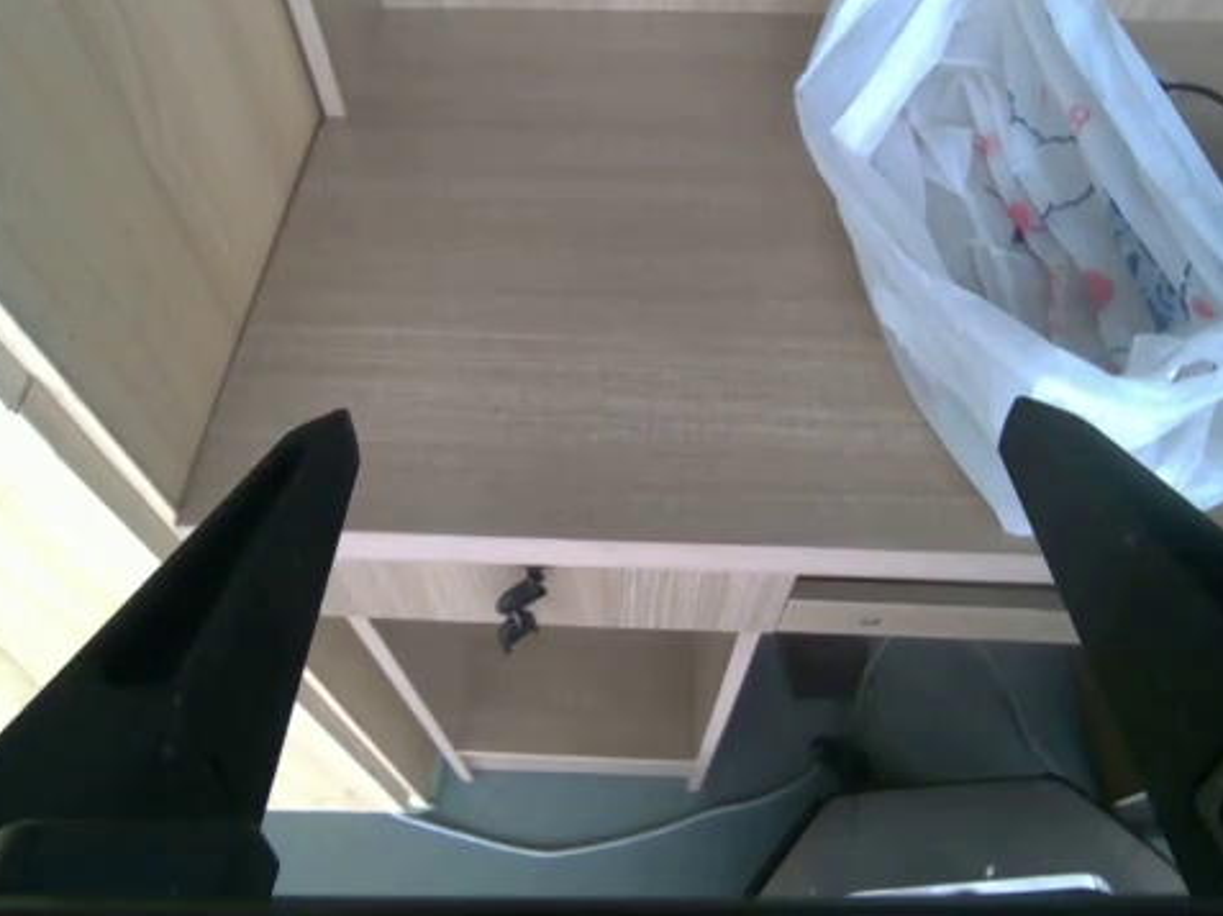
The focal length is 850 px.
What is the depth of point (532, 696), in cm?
97.0
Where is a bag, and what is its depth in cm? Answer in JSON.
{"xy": [1062, 273], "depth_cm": 50.1}
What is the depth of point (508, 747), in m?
0.944
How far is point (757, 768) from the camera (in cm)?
104.9
